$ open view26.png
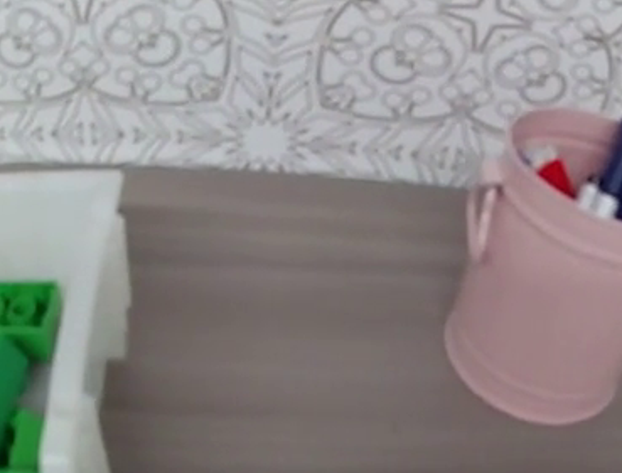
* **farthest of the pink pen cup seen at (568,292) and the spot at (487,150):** The spot at (487,150)
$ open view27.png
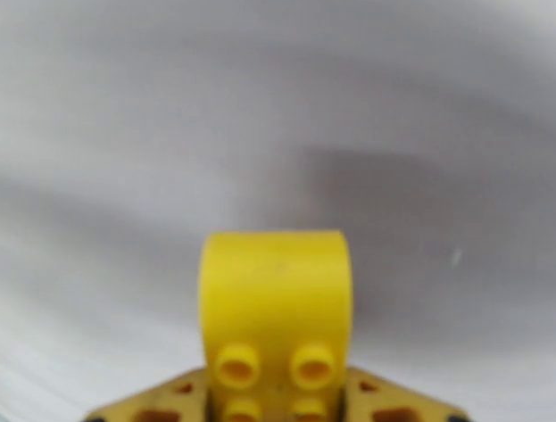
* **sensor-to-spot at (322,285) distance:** 7.2 cm
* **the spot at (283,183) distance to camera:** 13.9 cm
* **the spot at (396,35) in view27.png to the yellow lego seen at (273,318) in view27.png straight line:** 11.9 cm
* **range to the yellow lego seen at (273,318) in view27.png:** 7.1 cm
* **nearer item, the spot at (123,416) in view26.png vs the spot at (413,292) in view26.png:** The spot at (123,416) in view26.png
